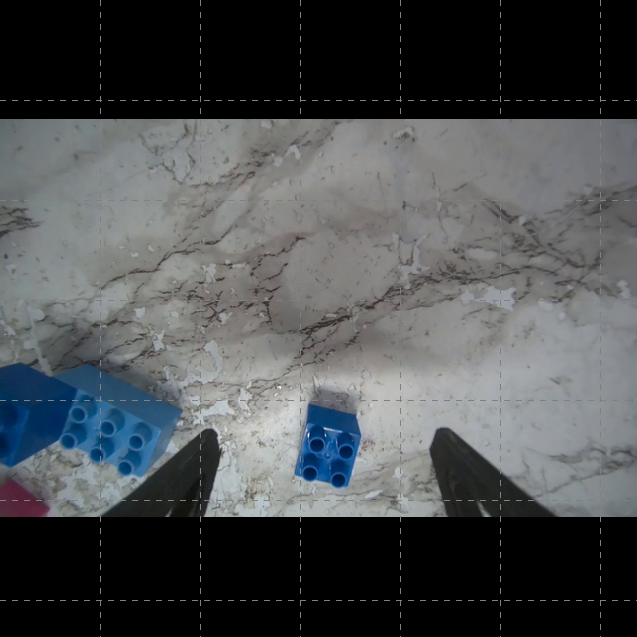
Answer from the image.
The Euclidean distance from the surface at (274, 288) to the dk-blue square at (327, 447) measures 9 centimetres.
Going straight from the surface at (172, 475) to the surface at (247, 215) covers 12 centimetres.
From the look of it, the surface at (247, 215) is 13 centimetres from the camera.
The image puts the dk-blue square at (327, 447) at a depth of 12 centimetres.
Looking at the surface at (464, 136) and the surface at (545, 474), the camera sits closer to the surface at (464, 136).
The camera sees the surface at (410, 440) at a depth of 14 centimetres.
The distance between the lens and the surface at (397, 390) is 14 centimetres.
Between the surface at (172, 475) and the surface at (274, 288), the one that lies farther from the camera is the surface at (274, 288).
